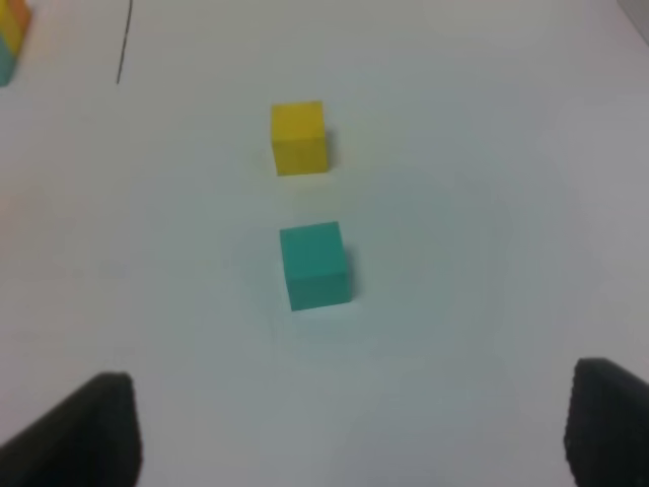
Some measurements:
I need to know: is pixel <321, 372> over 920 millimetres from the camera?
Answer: no
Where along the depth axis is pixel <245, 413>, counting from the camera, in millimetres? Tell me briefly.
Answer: Along the camera's viewing axis, pixel <245, 413> is 365 millimetres out.
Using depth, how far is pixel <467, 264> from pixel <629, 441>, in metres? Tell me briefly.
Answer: Measured in 3D, the distance from pixel <467, 264> to pixel <629, 441> is 0.331 metres.
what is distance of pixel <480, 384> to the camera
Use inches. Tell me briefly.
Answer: The range from the camera to pixel <480, 384> is 14.6 inches.
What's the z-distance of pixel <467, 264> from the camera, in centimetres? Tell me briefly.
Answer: The estimated depth of pixel <467, 264> from the camera is 42.5 centimetres.
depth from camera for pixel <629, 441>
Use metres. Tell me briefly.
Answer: The z-distance from the camera to pixel <629, 441> is 0.098 metres.
